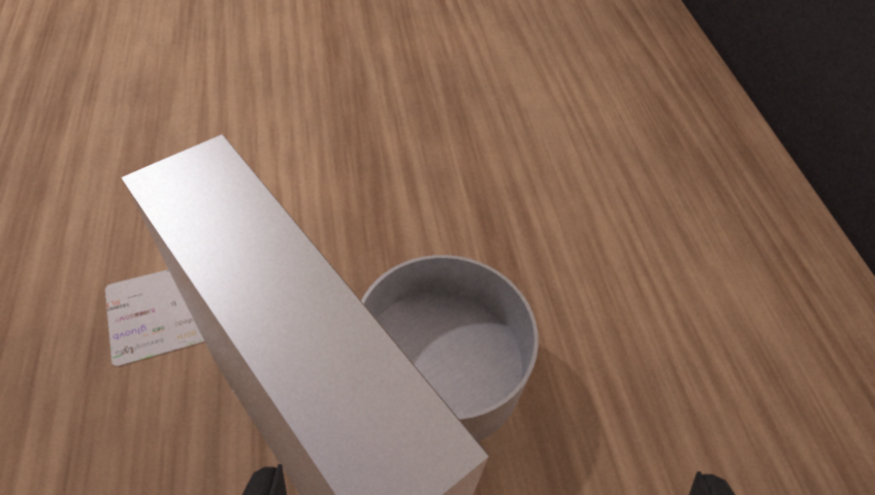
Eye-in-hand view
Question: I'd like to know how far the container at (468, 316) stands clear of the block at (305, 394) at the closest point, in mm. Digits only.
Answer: 12

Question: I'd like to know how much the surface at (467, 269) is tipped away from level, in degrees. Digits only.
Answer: 90

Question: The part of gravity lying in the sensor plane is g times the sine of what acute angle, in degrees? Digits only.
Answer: 36

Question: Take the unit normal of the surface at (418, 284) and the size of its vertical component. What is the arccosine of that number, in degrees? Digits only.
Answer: 89

